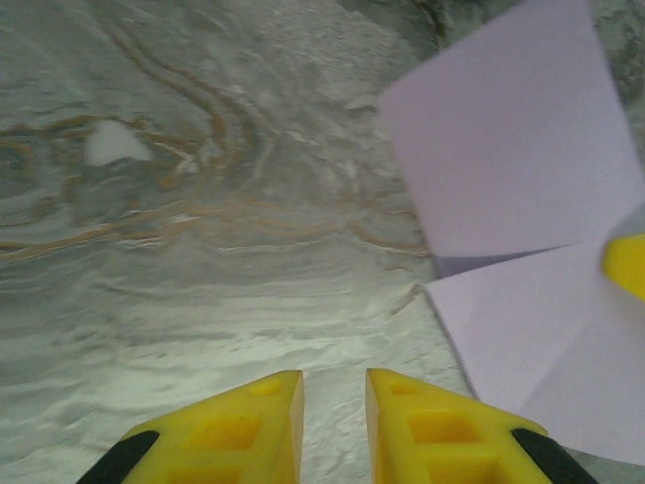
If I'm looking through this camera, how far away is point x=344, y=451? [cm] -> The camera is 17.7 cm from point x=344, y=451.
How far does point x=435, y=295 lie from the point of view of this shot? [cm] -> 21.0 cm or so.
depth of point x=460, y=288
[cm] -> Its depth is about 20.5 cm.
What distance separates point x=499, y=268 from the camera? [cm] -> Somewhere near 19.3 cm.
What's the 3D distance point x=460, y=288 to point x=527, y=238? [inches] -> About 1.6 in.
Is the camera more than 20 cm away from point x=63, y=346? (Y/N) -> N
